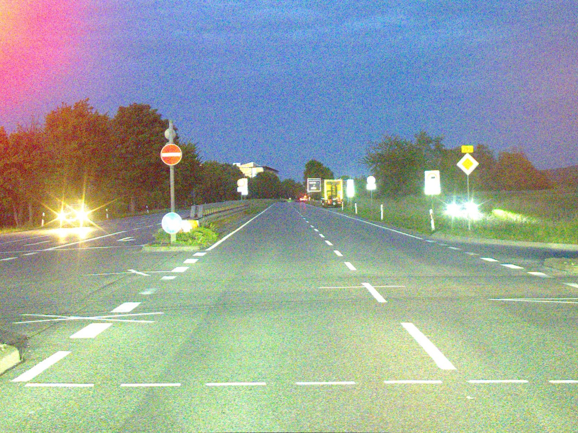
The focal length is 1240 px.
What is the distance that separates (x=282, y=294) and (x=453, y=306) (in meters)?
3.14

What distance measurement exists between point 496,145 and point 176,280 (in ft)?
82.7

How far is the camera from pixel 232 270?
25.6m

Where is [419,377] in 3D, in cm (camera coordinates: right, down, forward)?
(110, 136, 1046)

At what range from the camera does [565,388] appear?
394 inches

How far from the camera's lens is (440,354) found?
11.9m

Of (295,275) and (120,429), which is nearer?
(120,429)

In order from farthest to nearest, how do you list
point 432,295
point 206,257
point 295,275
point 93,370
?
point 206,257, point 295,275, point 432,295, point 93,370

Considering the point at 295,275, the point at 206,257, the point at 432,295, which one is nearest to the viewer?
the point at 432,295

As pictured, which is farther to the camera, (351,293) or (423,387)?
(351,293)

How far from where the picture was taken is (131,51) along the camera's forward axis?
3466cm

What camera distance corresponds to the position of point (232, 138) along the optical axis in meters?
35.2

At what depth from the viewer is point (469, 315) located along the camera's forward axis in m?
16.1

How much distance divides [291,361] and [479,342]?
2.44m

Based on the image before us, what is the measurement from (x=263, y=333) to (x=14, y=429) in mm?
5949

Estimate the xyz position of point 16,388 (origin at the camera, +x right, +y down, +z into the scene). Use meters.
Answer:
(-2.16, 1.35, 9.79)

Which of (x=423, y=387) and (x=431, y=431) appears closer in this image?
(x=431, y=431)

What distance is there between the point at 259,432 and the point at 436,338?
559 centimetres

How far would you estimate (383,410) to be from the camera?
29.0ft

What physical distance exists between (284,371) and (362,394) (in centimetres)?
140

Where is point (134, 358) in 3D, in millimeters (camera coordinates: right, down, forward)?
(-1457, 1333, 11646)

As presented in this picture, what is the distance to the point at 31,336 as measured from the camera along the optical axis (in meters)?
13.4

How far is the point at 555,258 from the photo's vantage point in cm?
3068
